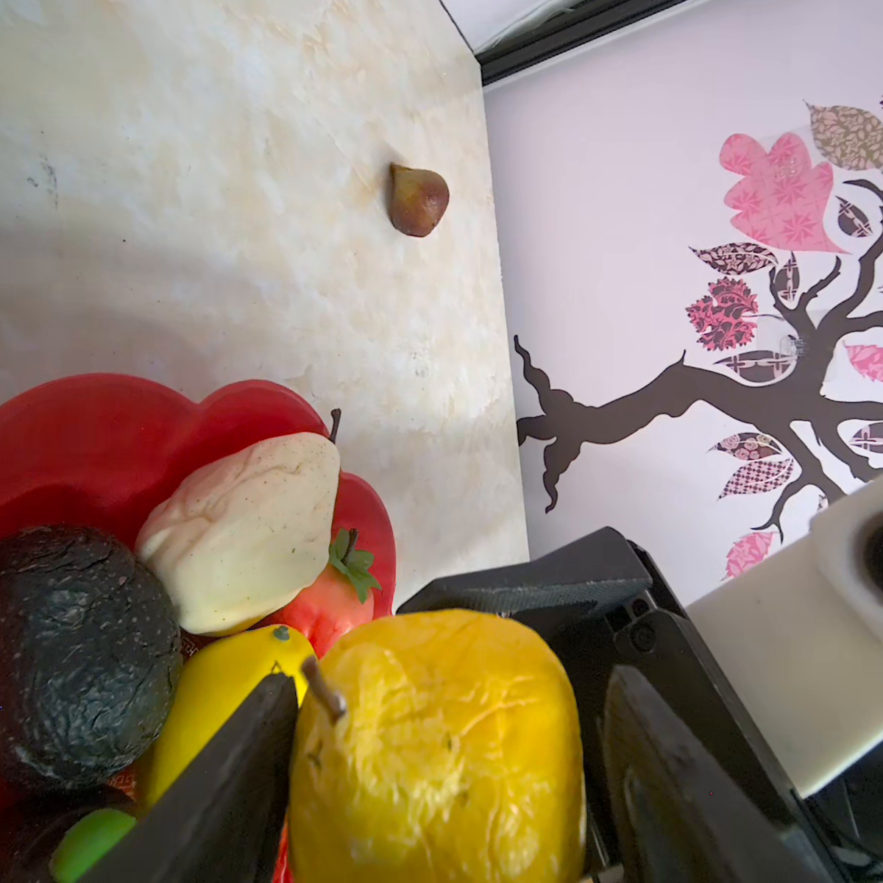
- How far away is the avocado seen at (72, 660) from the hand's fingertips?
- approximately 11.8 centimeters
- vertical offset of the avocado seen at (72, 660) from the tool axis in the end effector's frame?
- down 3.3 centimeters
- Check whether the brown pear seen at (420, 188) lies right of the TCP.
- nope
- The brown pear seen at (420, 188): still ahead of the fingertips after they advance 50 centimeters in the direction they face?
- nope
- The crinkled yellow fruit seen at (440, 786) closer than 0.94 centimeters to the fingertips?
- nope
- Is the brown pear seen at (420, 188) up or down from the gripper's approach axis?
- up
